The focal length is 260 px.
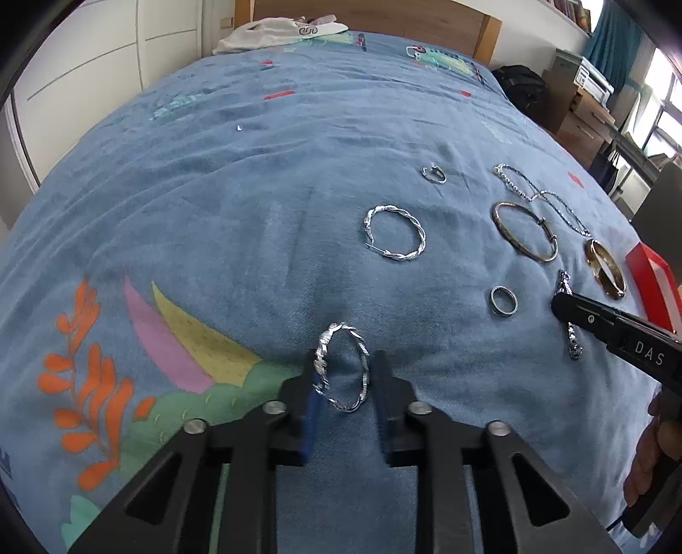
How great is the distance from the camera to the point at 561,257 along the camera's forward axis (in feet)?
0.561

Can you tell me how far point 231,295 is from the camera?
0.386 ft

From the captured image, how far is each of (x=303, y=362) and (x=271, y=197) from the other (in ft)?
0.344

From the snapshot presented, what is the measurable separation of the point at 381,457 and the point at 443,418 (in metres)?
0.038

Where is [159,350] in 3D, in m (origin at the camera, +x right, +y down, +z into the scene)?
(-0.088, 0.028, 0.099)

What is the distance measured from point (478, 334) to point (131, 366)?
0.179m

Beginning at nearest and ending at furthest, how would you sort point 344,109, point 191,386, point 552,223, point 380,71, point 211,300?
point 191,386
point 211,300
point 552,223
point 344,109
point 380,71

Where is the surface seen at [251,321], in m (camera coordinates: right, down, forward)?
(-0.043, 0.014, 0.113)

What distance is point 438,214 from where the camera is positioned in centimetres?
16.7

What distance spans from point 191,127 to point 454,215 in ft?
0.904

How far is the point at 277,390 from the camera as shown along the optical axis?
0.100 meters

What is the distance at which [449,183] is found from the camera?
0.191 m

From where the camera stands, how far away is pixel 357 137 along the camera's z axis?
212 millimetres

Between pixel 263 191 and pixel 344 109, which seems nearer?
pixel 263 191

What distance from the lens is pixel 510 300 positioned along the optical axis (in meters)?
0.142

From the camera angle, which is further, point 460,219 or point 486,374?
point 460,219

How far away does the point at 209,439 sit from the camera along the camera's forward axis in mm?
62
